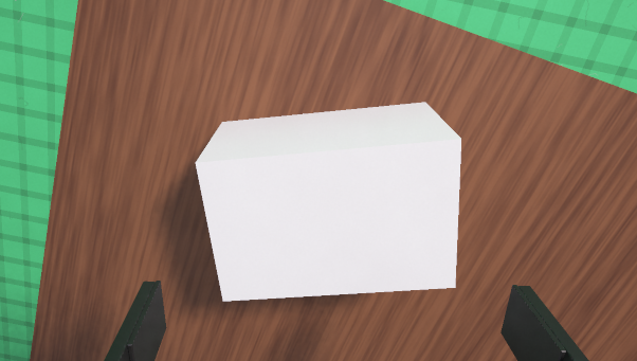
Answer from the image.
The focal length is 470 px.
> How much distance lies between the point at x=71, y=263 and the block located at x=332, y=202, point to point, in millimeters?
144 mm
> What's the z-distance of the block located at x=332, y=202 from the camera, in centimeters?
15.4 cm
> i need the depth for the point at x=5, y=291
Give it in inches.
8.9 in
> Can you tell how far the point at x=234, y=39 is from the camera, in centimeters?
18.1 cm
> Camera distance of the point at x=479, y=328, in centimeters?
23.5 cm
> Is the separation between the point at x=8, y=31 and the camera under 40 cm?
yes
